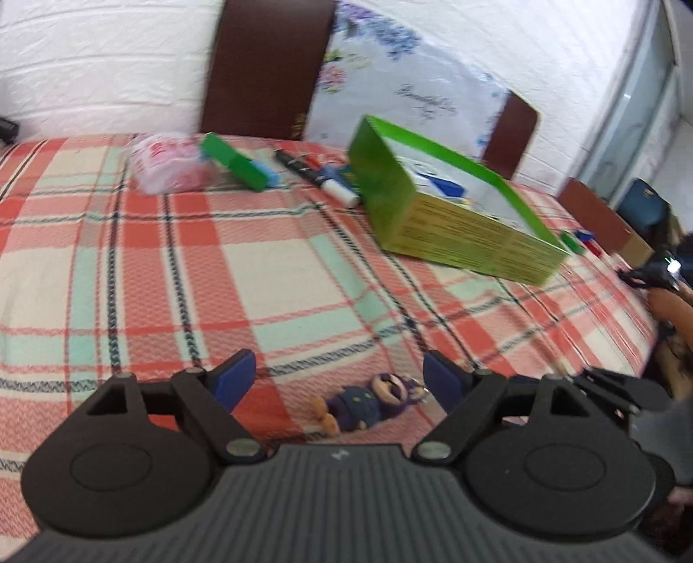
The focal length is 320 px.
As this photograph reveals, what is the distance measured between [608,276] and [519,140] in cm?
43.7

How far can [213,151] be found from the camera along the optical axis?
27.9 centimetres

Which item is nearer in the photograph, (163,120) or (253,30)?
(253,30)

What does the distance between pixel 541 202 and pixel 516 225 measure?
1.587 feet

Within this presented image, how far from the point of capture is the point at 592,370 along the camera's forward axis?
0.186 m

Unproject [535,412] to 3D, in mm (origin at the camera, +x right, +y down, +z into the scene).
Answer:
(51, 35, 68)

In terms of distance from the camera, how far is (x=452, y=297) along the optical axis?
0.297 metres

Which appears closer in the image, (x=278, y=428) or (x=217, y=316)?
(x=278, y=428)

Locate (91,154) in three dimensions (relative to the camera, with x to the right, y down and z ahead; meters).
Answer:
(-0.299, -0.151, 0.286)

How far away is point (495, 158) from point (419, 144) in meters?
0.447

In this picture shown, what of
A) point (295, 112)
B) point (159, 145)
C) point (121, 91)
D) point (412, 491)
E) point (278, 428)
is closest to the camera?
point (412, 491)

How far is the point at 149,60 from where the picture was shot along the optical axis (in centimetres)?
31.9

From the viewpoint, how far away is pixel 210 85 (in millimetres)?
380

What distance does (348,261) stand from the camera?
0.282 meters

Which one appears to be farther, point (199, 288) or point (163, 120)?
point (163, 120)

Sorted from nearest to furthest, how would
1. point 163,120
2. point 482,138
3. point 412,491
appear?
1. point 412,491
2. point 163,120
3. point 482,138

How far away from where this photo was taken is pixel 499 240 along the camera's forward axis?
31.3 centimetres

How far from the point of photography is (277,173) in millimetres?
370

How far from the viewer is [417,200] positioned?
0.263 metres

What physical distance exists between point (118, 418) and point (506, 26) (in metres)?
0.858

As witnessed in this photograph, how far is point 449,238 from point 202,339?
0.780ft

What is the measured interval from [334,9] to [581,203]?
94.5cm

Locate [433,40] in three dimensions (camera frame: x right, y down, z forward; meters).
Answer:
(0.178, -0.445, 0.463)
